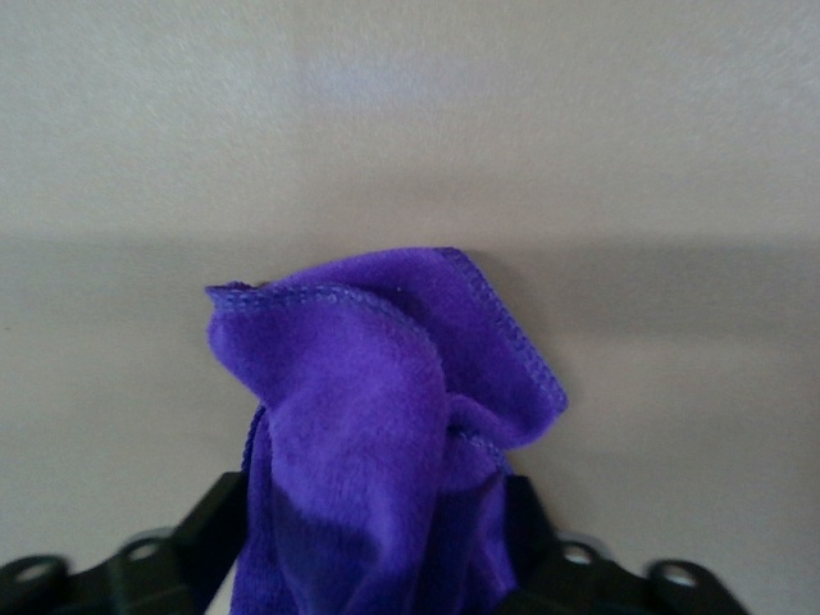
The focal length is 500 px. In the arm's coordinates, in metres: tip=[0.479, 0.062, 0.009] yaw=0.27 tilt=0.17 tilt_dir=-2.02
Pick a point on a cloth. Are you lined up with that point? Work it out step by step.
Cloth: pixel (388, 365)
Where the gripper would land: (380, 489)
Error right in the image ~ 0.007 m
Error up in the image ~ 0.052 m
Image right, in the arm's axes = (cos(yaw), sin(yaw)) = (cos(0.27), sin(0.27)) = (0.964, 0.267)
Image up, in the arm's axes = (-sin(yaw), cos(yaw)) = (-0.267, 0.964)
Move = error right * image right + error up * image up = 0.007 * (0.964, 0.267) + 0.052 * (-0.267, 0.964) = (-0.007, 0.052) m
Target = tip + move = (0.479, 0.062) + (-0.007, 0.052) = (0.472, 0.114) m
Distance to move = sqrt((-0.007)**2 + 0.052**2) = 0.052 m
Lined up (within 0.02 m)? 0.052 >= 0.02, so no
